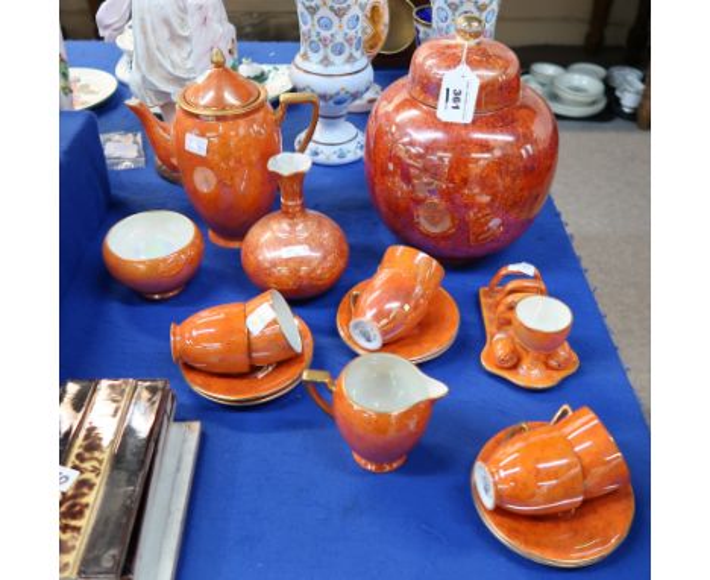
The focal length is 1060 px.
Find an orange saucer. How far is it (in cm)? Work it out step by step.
Position in the image: (560, 529)
Edges: (474, 503), (624, 538)
Apparent size = √((624 − 474)² + (538 − 503)²) = 154 px
Physical size ≈ 11.8 cm
Distance = focal length × physical size / apparent size = 1060 × 11.8 / 154 = 81.2 cm
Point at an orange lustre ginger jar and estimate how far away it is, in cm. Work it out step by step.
Position in the image: (461, 158)
Edges: (449, 258), (477, 18)
Apparent size = √((477 − 449)² + (258 − 18)²) = 242 px
Physical size ≈ 22.0 cm
Distance = focal length × physical size / apparent size = 1060 × 22.0 / 242 = 96.4 cm
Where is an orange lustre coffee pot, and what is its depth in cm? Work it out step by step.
Position in the image: (223, 146)
Edges: (216, 49), (234, 246)
Apparent size = √((234 − 216)² + (246 − 49)²) = 198 px
Physical size ≈ 18.7 cm
Distance = focal length × physical size / apparent size = 1060 × 18.7 / 198 = 100.1 cm
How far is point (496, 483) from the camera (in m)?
0.81
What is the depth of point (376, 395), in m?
0.86
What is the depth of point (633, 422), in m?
0.91
